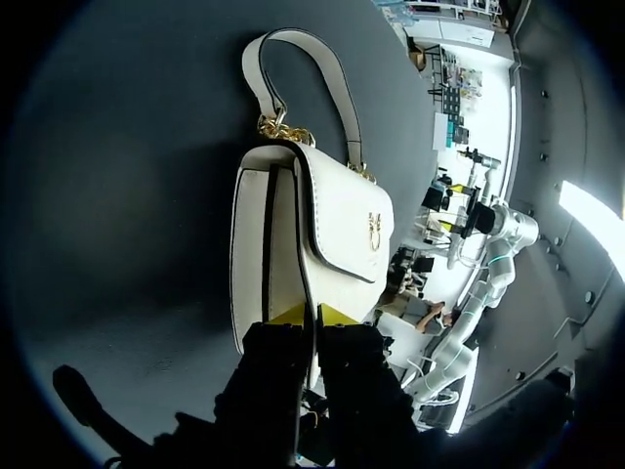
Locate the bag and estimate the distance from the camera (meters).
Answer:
[332,225], 0.117 meters

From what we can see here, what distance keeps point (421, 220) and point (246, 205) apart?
5.255m

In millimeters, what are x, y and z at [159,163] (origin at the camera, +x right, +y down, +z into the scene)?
(-78, -35, 80)

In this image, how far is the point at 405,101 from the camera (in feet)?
1.338

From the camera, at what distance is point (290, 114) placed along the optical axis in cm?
14.3

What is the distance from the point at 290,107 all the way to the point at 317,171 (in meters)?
0.074

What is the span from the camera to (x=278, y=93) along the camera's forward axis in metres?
0.126

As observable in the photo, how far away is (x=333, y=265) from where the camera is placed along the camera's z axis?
0.382 feet

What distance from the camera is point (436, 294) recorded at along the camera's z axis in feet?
15.820

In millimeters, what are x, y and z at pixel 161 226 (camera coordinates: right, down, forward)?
(-82, -3, 91)

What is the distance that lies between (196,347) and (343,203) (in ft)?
0.508

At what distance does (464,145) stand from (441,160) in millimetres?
852

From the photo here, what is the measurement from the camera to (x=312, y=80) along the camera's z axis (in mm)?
148

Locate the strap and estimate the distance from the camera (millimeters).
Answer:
(330, 72), 154 millimeters

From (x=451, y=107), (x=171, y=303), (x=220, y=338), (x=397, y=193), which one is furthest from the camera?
(x=451, y=107)

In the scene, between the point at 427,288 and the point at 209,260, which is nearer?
the point at 209,260

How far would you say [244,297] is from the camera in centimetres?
13.0

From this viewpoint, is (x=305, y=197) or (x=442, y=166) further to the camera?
(x=442, y=166)

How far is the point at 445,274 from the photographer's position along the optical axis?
14.654ft
